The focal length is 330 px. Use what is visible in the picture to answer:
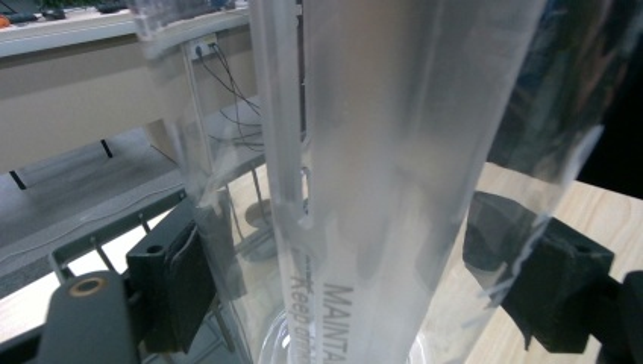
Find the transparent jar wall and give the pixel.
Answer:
(395, 152)

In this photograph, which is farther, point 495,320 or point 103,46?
point 103,46

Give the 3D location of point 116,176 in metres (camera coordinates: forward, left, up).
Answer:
(1.717, 1.079, 0.030)

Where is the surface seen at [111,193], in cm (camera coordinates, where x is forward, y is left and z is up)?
(159.8, 102.7, -5.4)

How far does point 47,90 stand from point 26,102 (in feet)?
0.250

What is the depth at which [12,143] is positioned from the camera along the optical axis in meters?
1.152

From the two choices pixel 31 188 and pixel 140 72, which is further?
pixel 31 188

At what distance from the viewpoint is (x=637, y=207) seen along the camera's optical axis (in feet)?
1.085

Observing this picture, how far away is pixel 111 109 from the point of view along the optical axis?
1.319 meters

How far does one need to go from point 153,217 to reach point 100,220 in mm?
1499

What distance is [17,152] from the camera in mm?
1170

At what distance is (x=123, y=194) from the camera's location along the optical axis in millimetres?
1585

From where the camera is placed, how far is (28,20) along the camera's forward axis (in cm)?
120.1

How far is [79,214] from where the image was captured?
147.1cm

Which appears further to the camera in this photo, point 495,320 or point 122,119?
point 122,119

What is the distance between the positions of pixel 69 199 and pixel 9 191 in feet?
1.196

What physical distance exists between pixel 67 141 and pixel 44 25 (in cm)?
40.9

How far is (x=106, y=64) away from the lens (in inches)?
49.32
